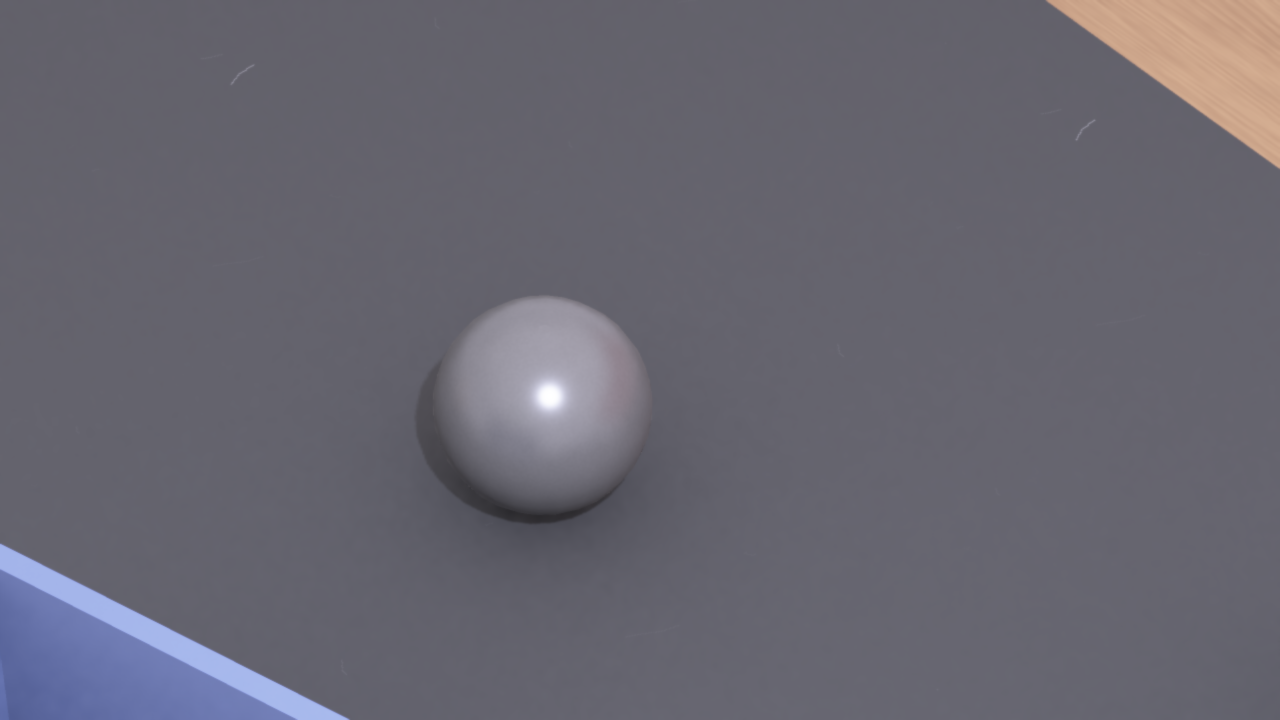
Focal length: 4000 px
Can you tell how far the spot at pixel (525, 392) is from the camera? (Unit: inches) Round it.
40 in
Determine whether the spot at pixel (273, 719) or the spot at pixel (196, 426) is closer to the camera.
the spot at pixel (273, 719)
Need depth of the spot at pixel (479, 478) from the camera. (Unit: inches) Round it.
40 in
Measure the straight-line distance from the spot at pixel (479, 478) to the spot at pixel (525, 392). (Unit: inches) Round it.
1 in
